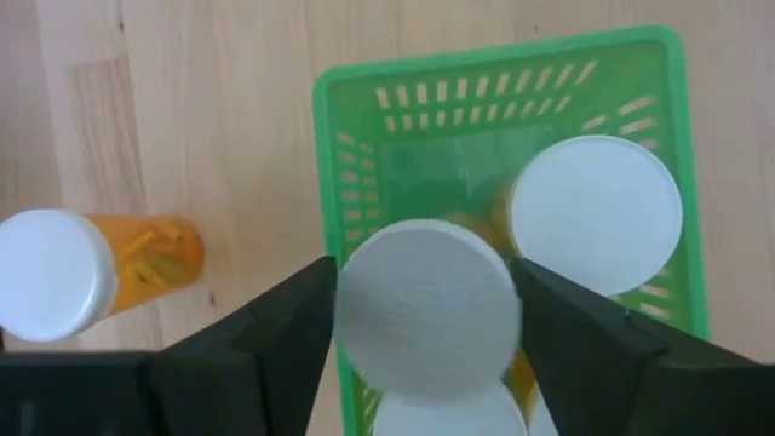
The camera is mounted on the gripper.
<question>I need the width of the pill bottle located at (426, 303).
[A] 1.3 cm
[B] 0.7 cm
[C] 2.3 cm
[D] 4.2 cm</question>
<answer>D</answer>
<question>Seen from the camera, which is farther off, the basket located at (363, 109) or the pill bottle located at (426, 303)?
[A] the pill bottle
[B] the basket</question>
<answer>B</answer>
